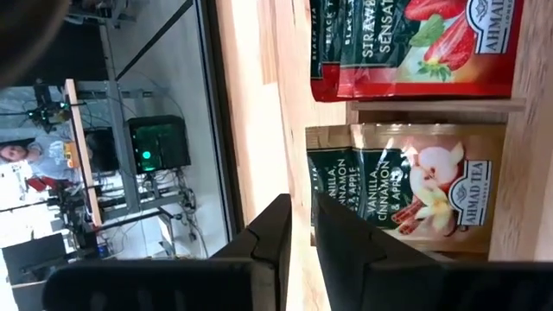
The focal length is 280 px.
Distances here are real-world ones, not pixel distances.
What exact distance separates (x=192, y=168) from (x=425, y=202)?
9.335 feet

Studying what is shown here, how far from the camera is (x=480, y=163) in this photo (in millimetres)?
119

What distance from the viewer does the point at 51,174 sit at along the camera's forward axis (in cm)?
281.3

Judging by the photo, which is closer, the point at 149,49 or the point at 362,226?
the point at 362,226

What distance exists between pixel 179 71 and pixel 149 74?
0.943m

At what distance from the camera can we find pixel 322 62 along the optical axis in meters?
0.133

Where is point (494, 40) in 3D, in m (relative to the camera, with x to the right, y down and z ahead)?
(0.082, -0.045, 0.105)

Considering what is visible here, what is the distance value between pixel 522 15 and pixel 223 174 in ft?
0.949

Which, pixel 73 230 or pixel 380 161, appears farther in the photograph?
pixel 73 230

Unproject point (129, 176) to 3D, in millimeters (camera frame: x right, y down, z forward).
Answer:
(-1457, 178, 2720)

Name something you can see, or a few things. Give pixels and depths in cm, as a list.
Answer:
- red strawberry sachet [422, 43]: 10.8 cm
- beige vanilla-cinnamon-apple sachet [415, 190]: 12.6 cm

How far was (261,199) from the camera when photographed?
1.054 ft

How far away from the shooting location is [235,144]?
1.123 ft

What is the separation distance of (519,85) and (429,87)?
0.028m

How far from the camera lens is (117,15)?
12.814 ft

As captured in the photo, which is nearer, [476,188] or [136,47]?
[476,188]

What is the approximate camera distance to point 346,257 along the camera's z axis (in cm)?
6.9

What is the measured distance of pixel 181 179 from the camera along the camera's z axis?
312.2 cm
